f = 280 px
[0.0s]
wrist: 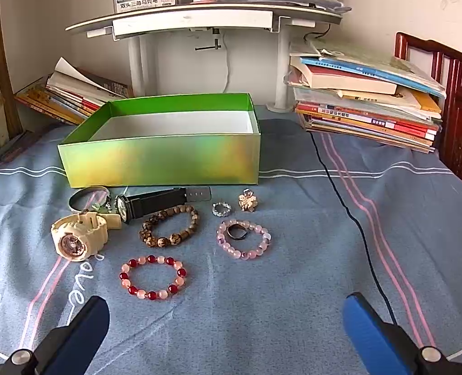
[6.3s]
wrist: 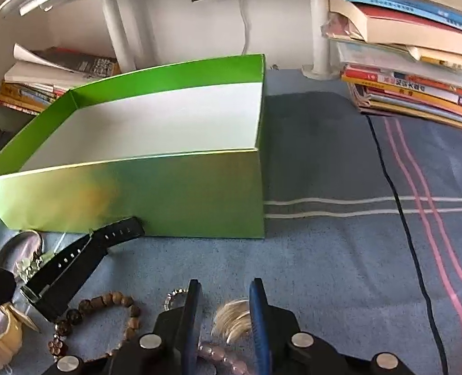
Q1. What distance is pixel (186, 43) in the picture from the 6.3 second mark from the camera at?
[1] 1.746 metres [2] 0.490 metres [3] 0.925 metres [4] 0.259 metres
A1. [2] 0.490 metres

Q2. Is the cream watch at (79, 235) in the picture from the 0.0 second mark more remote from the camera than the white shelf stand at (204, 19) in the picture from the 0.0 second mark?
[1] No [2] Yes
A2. [1] No

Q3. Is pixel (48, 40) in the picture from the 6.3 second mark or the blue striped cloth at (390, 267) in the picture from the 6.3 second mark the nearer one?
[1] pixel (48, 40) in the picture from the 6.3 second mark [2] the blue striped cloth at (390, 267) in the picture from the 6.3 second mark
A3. [2] the blue striped cloth at (390, 267) in the picture from the 6.3 second mark

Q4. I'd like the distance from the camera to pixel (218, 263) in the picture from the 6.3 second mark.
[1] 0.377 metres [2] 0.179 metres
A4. [2] 0.179 metres

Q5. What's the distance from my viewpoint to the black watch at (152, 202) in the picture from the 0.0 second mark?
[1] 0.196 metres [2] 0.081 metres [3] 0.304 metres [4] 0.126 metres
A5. [3] 0.304 metres

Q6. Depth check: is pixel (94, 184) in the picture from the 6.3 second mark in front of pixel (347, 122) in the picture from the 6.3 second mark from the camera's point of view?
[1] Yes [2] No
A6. [1] Yes

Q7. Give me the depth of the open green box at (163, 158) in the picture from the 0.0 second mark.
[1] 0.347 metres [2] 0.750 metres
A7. [1] 0.347 metres

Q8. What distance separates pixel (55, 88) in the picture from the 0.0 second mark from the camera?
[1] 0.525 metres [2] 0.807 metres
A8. [1] 0.525 metres

